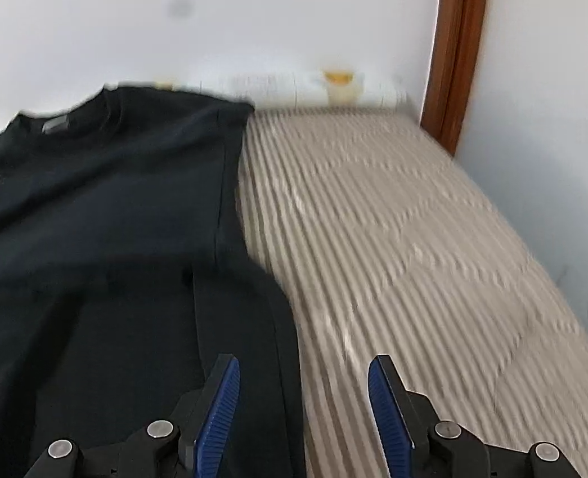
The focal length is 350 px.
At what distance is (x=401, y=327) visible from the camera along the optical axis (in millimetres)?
200

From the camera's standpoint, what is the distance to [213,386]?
0.301 feet

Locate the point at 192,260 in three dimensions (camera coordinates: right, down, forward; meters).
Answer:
(-0.072, 0.014, 0.235)

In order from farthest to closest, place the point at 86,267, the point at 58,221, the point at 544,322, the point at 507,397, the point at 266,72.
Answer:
1. the point at 266,72
2. the point at 58,221
3. the point at 86,267
4. the point at 544,322
5. the point at 507,397

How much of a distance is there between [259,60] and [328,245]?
0.339m

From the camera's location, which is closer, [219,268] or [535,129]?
[219,268]

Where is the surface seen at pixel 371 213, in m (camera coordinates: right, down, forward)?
(0.066, -0.023, 0.289)

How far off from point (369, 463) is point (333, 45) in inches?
20.21

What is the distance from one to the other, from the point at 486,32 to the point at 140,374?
0.575 metres

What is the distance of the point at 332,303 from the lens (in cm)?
21.5

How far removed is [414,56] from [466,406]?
0.523m

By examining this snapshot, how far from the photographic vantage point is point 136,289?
0.716 ft

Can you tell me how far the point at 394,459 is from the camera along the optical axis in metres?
0.071

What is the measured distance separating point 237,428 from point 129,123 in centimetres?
38.5

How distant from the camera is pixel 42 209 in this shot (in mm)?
296

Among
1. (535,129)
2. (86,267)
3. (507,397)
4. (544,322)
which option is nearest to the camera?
(507,397)

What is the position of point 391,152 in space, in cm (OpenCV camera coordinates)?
(11.3, -10.2, 38.2)

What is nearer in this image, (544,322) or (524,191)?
(544,322)

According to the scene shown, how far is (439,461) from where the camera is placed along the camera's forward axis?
0.203 ft

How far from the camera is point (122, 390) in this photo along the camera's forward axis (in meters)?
0.157

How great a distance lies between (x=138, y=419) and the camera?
143 mm

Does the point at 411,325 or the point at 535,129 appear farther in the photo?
the point at 535,129

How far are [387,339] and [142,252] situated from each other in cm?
18.5
